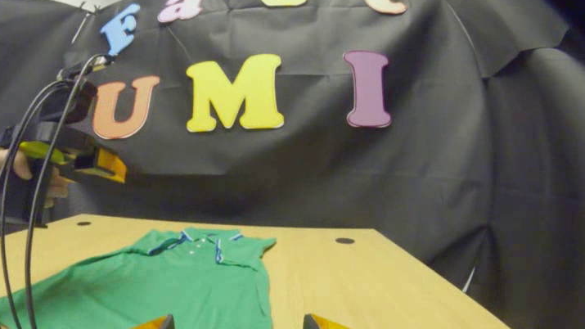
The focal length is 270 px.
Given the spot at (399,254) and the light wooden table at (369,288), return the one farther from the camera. The spot at (399,254)
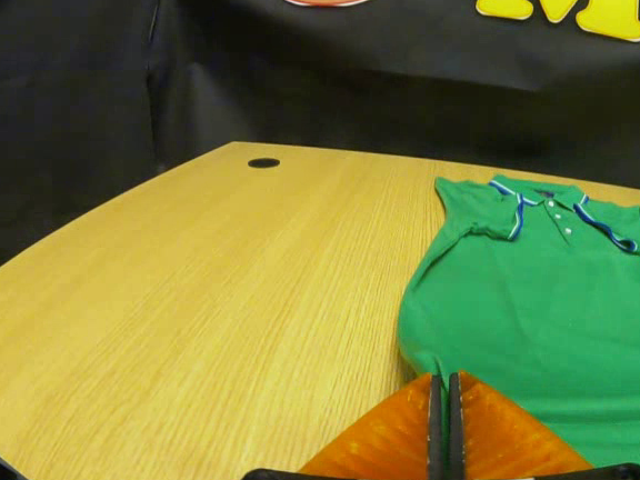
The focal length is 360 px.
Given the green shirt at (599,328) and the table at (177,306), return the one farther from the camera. The table
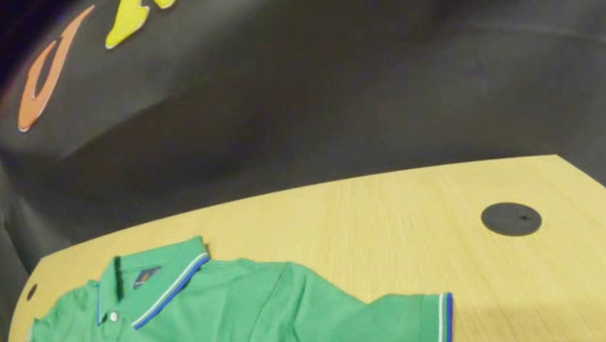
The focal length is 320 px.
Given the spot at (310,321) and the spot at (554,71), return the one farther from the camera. The spot at (554,71)
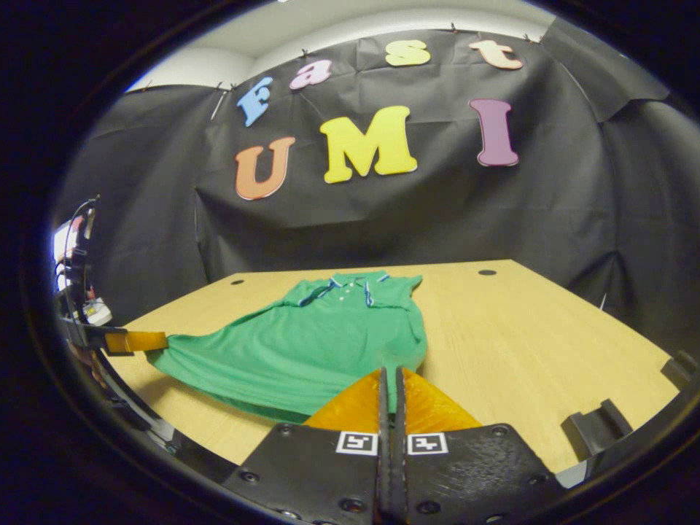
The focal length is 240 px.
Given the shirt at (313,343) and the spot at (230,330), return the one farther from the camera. The spot at (230,330)
